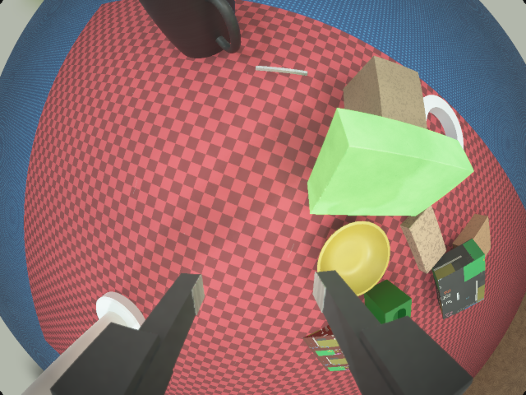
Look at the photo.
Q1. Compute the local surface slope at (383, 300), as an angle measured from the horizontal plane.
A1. 90°

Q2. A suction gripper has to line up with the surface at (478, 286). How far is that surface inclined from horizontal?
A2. 29°

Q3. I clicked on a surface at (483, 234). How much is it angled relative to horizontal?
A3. 0°

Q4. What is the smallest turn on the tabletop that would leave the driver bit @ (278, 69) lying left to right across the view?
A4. 5°

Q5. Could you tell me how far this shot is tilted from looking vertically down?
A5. 4°

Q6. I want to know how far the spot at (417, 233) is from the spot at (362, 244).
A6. 0.078 meters

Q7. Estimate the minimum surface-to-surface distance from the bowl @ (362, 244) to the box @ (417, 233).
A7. 0.038 meters

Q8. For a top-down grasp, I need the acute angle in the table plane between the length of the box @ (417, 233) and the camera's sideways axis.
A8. 53°

